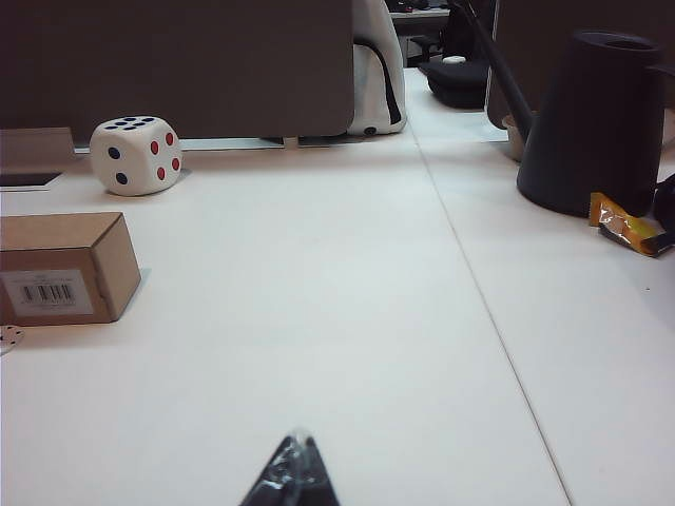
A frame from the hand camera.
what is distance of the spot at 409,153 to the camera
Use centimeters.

71.8 centimeters

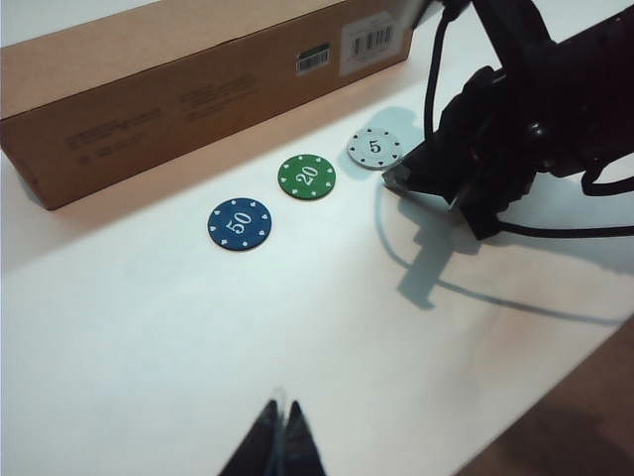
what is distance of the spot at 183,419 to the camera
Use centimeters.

21.2 centimeters

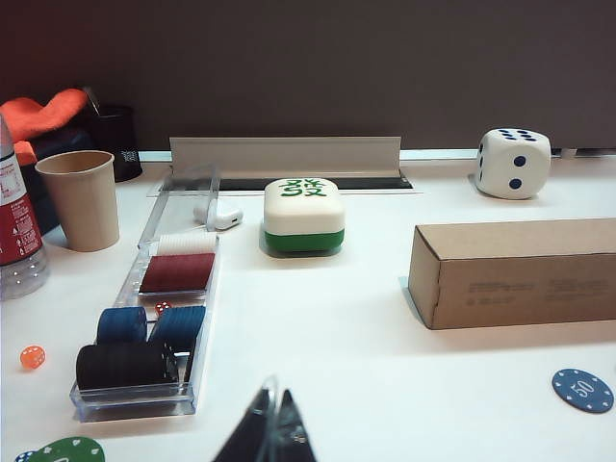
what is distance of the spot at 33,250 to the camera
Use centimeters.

39.8 centimeters

